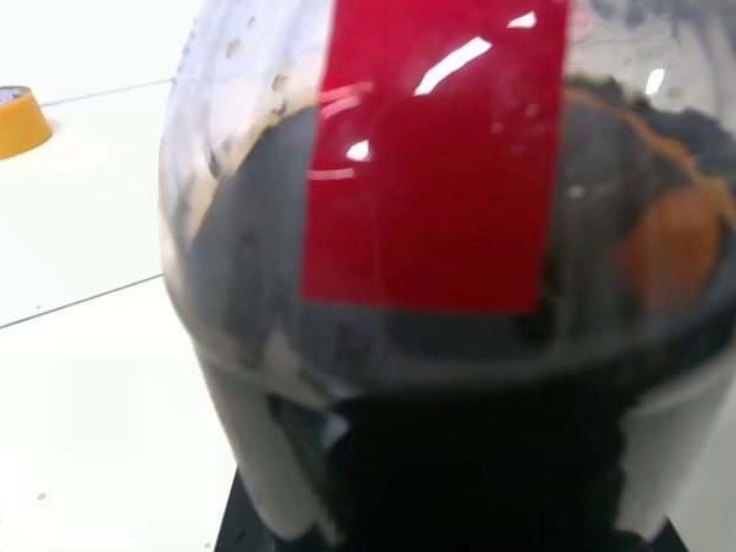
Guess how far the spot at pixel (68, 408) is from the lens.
19.3 centimetres
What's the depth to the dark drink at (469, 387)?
9.7 centimetres
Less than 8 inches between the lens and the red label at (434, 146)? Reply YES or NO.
YES
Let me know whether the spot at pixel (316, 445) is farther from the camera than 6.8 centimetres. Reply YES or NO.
YES
